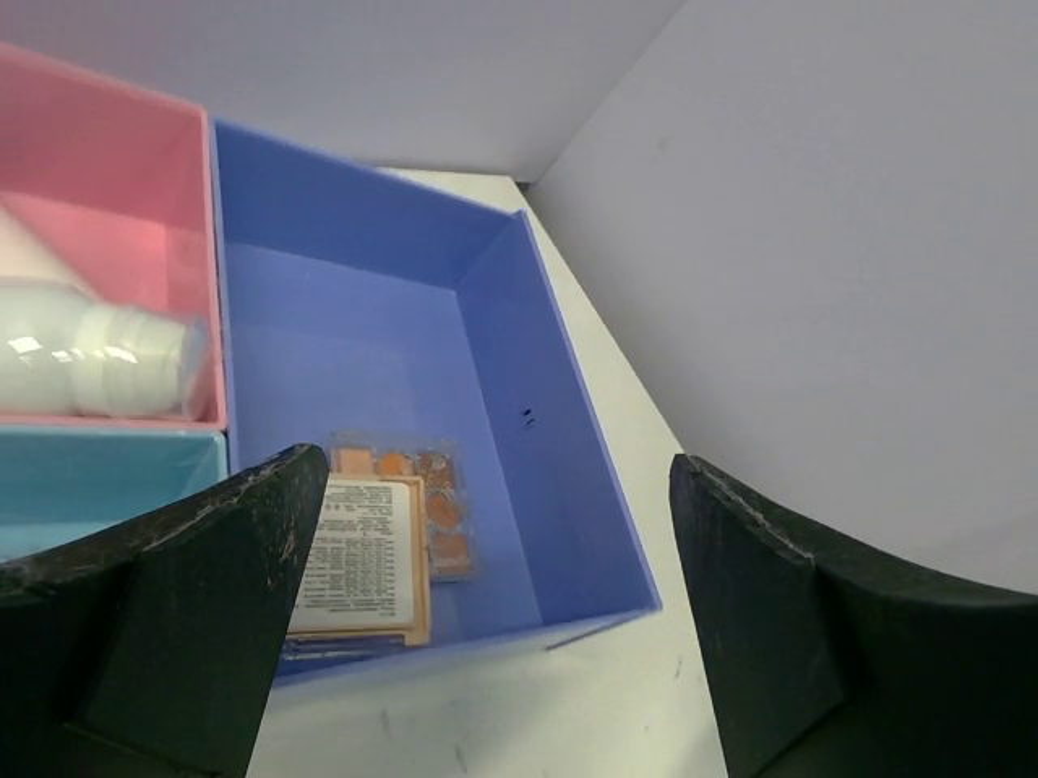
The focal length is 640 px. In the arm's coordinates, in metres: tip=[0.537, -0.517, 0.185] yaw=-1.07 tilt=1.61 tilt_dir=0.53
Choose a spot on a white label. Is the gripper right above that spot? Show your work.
White label: pixel (364, 553)
Going straight down, the gripper lands at: (304, 631)
Gap right in the picture ~ 0.015 m
Gap up in the picture ~ 0.033 m
Picture right, in the arm's axes = (cos(yaw), sin(yaw)) = (cos(-1.07), sin(-1.07)) = (0.480, -0.877)
Picture up, in the arm's axes = (-sin(yaw), cos(yaw)) = (0.877, 0.480)
Move = gap right * picture right + gap up * picture up = 0.015 * (0.480, -0.877) + 0.033 * (0.877, 0.480) = (0.036, 0.003) m
Target = tip + move = (0.537, -0.517) + (0.036, 0.003) = (0.573, -0.514) m
Length of the move = sqrt(0.036**2 + 0.003**2) = 0.036 m
Lined up (within 0.02 m)? 0.036 >= 0.02, so no
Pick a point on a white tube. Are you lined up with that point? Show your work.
White tube: pixel (98, 357)
Going straight down, the gripper lands at: (304, 631)
Gap right in the picture ~ -0.090 m
Gap up in the picture ~ 0.033 m
Picture right, in the arm's axes = (cos(yaw), sin(yaw)) = (cos(-1.07), sin(-1.07)) = (0.480, -0.877)
Picture up, in the arm's axes = (-sin(yaw), cos(yaw)) = (0.877, 0.480)
Move = gap right * picture right + gap up * picture up = -0.090 * (0.480, -0.877) + 0.033 * (0.877, 0.480) = (-0.014, 0.095) m
Target = tip + move = (0.537, -0.517) + (-0.014, 0.095) = (0.523, -0.422) m
Length of the move = sqrt((-0.014)**2 + 0.095**2) = 0.096 m
Lined up (within 0.02 m)? 0.096 >= 0.02, so no
